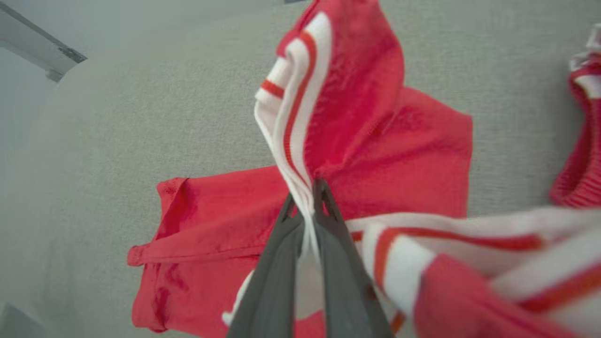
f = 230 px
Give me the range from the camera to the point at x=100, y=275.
Approximately 0.266 meters.

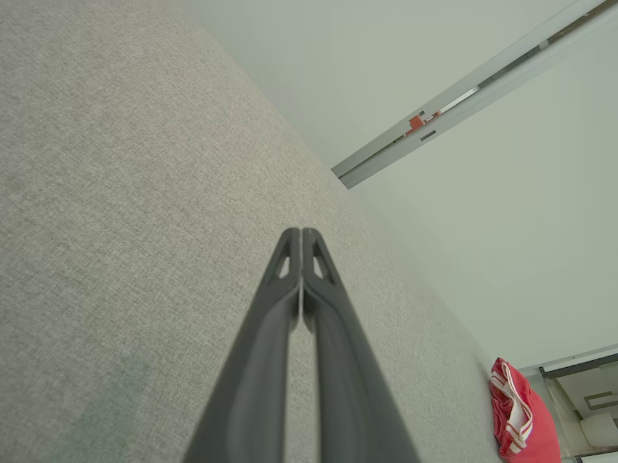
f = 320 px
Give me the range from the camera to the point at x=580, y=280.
Approximately 0.922 meters.

